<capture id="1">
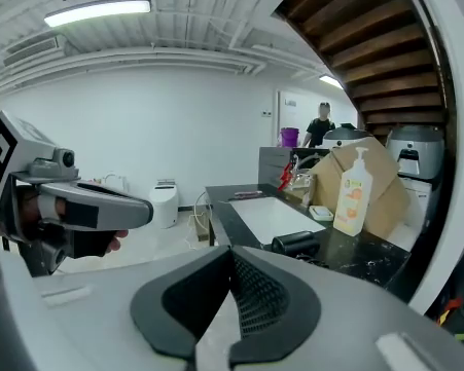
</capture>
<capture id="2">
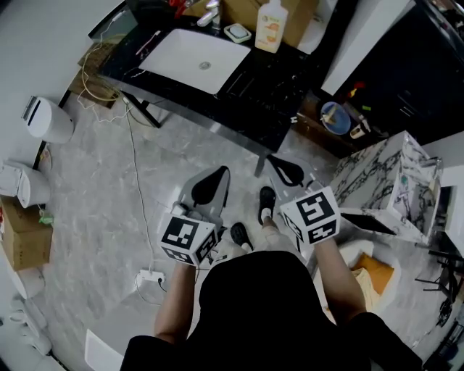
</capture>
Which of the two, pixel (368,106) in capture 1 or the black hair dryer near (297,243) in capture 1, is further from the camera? pixel (368,106) in capture 1
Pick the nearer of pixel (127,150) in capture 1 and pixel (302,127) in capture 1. pixel (127,150) in capture 1
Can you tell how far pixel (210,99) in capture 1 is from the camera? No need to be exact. about 2.4 m
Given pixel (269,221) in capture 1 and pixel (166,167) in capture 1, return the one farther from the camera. pixel (166,167) in capture 1
